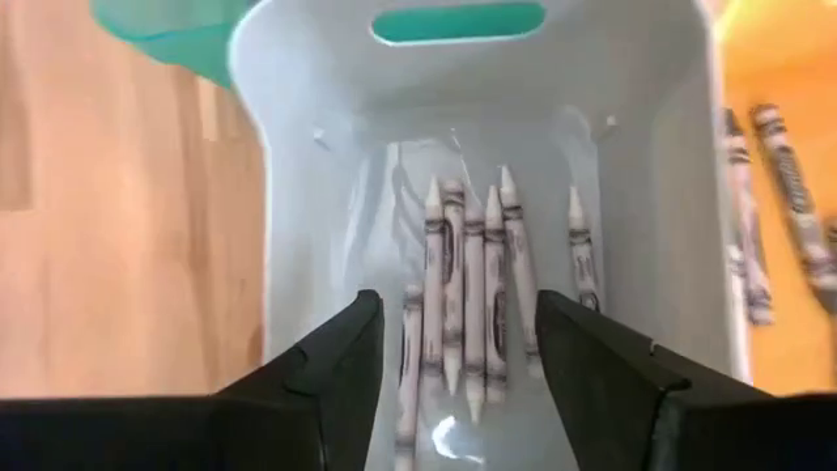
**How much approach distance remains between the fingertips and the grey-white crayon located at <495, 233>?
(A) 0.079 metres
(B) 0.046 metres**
(A) 0.079 metres

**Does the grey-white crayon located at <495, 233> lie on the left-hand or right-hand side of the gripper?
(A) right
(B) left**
(A) right

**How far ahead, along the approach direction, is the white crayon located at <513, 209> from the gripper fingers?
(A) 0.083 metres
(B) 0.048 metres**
(A) 0.083 metres

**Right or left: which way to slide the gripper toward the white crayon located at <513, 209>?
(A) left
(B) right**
(B) right

